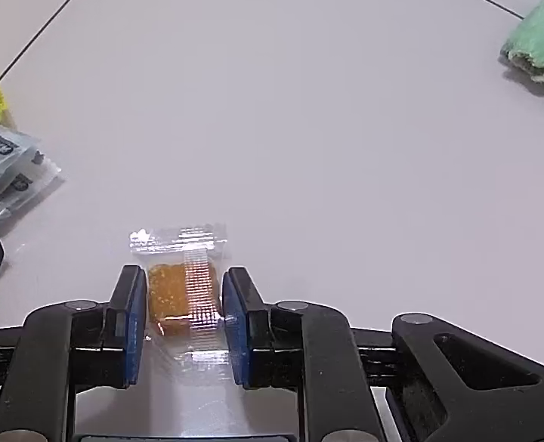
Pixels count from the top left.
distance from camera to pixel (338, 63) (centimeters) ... 24.7
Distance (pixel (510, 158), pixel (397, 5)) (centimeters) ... 10.9
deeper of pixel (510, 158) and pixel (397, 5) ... pixel (397, 5)
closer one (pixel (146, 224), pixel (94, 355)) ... pixel (94, 355)
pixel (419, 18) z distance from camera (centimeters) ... 26.8
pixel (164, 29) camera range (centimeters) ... 26.1
